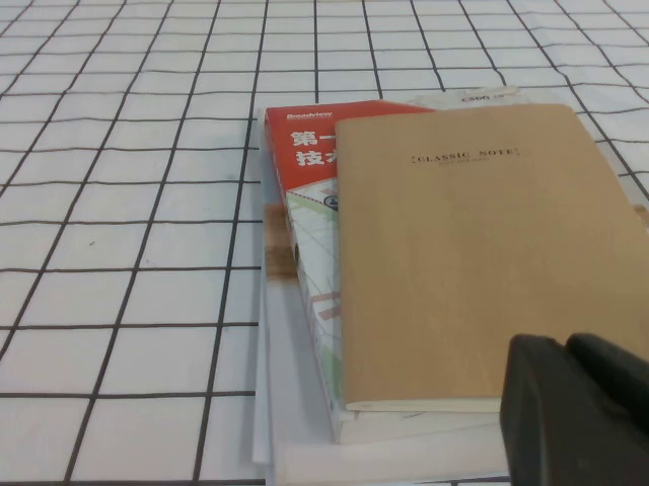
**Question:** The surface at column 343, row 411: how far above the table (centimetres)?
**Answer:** 2.6 cm.

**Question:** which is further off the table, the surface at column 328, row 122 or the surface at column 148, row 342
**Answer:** The surface at column 328, row 122.

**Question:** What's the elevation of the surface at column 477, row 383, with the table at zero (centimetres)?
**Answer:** 3.4 cm.

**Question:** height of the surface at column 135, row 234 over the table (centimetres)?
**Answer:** 0.0 cm.

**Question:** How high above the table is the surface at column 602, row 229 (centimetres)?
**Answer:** 3.5 cm.

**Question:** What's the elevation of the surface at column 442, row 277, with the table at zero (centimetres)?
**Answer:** 3.4 cm.

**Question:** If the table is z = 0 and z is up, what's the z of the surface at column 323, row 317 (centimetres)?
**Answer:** 2.5 cm.

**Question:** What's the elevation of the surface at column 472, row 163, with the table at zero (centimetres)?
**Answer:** 3.4 cm.

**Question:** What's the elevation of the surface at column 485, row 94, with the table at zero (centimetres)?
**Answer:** 2.3 cm.

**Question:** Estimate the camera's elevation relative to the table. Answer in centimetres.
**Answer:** 21.6 cm.

